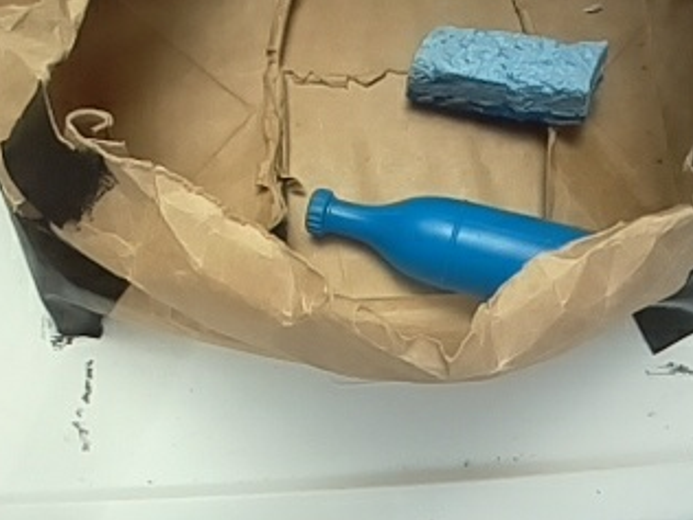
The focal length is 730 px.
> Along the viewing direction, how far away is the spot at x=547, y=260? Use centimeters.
17.9 cm
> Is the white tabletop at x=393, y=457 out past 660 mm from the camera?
no
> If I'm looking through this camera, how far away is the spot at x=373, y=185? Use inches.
12.1 in
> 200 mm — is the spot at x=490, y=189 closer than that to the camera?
no
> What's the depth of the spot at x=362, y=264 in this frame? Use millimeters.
299 mm
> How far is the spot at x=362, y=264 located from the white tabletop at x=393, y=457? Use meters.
0.079 m
